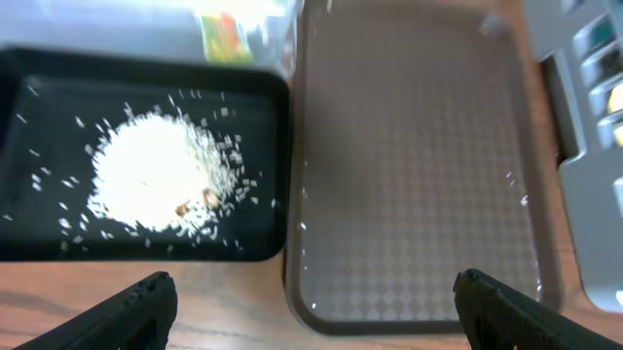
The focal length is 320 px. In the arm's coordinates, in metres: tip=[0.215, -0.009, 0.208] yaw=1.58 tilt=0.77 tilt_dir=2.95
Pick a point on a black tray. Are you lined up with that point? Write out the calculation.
Black tray: pixel (28, 247)
Where the gripper would land if lowered vertically: (267, 276)
Error right in the picture ~ -0.206 m
Error up in the picture ~ 0.022 m
Picture right, in the arm's axes = (cos(yaw), sin(yaw)) = (cos(1.58), sin(1.58)) = (-0.009, 1.000)
Picture up, in the arm's axes = (-sin(yaw), cos(yaw)) = (-1.000, -0.009)
Move = error right * picture right + error up * picture up = -0.206 * (-0.009, 1.000) + 0.022 * (-1.000, -0.009) = (-0.020, -0.206) m
Target = tip + move = (0.215, -0.009) + (-0.020, -0.206) = (0.195, -0.215) m
Distance to move = sqrt((-0.020)**2 + (-0.206)**2) = 0.207 m
Lined up (within 0.02 m)? 0.207 >= 0.02, so no
